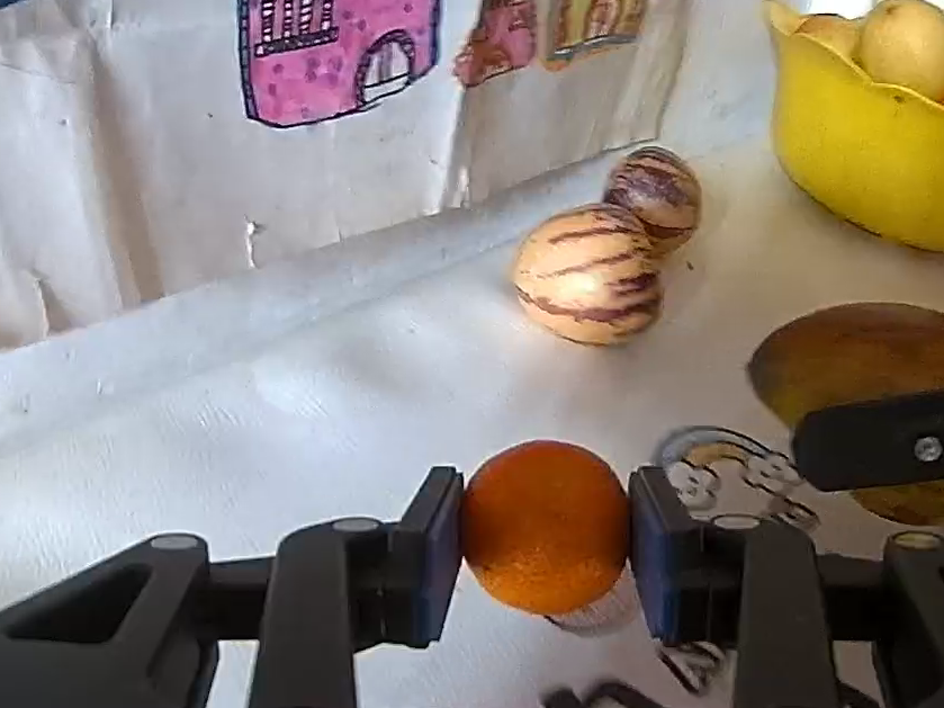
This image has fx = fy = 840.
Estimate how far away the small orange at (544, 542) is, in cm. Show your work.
Real size ≈ 3.1 cm
Opposite edges: (544, 440), (544, 614)
Size in the image = 614 − 440 = 174 px
Distance = focal length × real size / size in the image = 840 × 3.1 / 174 = 15.0 cm
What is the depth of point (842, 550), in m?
0.238
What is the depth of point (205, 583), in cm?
8.9
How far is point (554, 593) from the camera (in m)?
0.138
